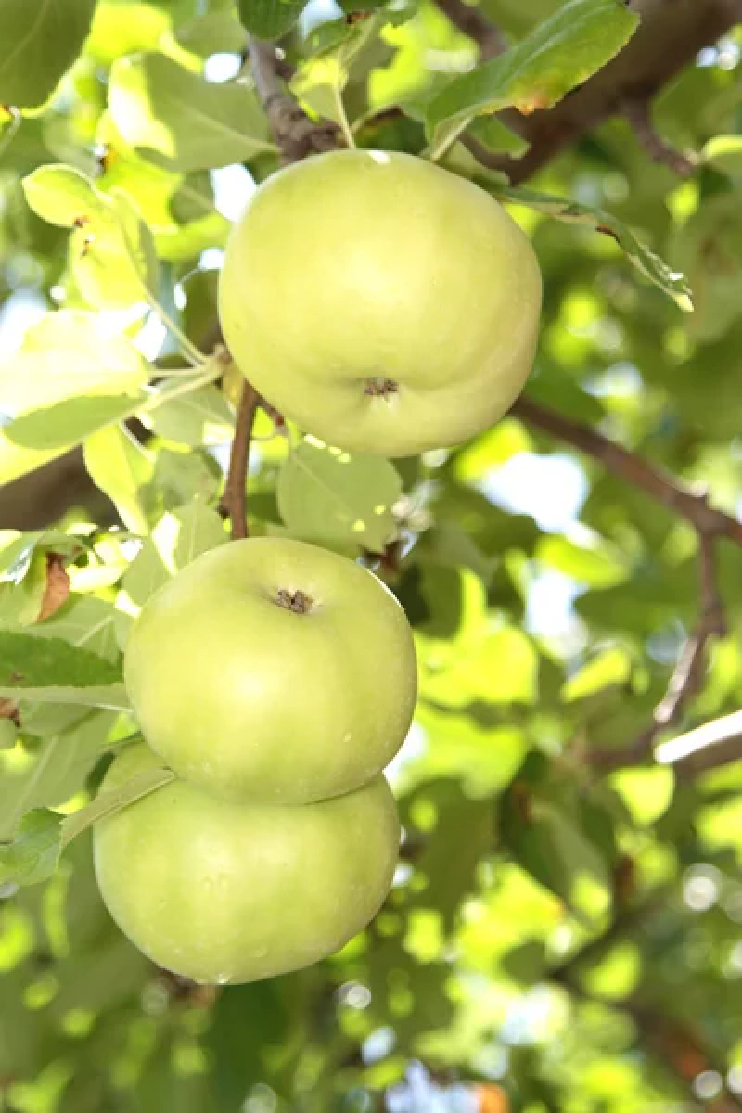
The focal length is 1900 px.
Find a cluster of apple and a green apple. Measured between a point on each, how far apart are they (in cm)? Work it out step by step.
Cluster of apple: at (301, 618), depth ≈ 43.4 cm
Green apple: at (379, 303), depth ≈ 43.6 cm
Gap in the image plane ≈ 7.4 cm
Depth gap = 43.6 − 43.4 = 0.2 cm
Total distance = √(gap in the image plane² + depth gap²) = √(7.4² + 0.2²) = 7.4 cm
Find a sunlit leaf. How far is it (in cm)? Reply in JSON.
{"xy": [184, 115], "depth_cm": 54.2}
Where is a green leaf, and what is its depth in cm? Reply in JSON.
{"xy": [607, 229], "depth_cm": 47.5}
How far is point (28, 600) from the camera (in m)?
0.494
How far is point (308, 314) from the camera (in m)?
0.440
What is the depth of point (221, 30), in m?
0.599
